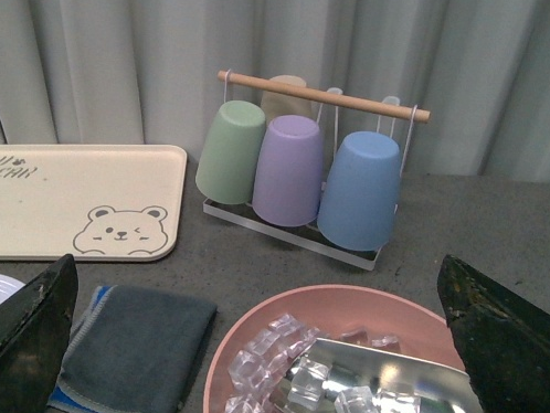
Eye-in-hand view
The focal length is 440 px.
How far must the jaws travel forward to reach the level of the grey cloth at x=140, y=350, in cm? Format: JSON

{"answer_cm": 18}

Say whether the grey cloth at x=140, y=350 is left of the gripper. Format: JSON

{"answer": true}

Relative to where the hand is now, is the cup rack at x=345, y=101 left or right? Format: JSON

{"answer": "right"}

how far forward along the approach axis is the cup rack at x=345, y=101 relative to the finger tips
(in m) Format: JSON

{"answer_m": 0.40}

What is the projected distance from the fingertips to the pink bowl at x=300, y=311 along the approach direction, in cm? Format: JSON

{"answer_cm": 16}

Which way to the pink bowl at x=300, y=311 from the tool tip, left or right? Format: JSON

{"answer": "right"}

